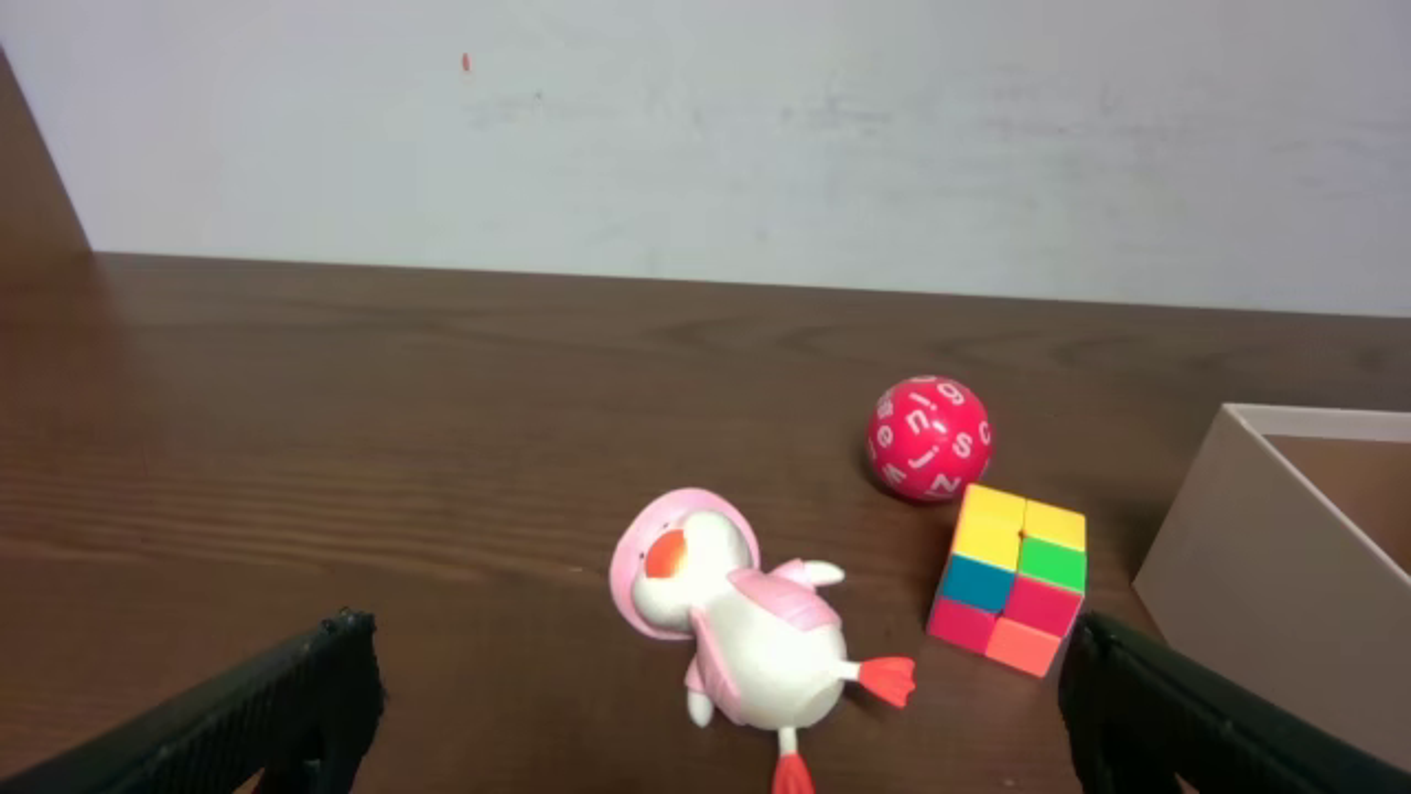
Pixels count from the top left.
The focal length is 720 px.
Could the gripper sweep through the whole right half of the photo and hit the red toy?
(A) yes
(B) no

(A)

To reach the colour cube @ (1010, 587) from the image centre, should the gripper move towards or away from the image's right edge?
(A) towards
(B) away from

(A)

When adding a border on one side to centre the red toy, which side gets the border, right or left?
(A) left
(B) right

(B)

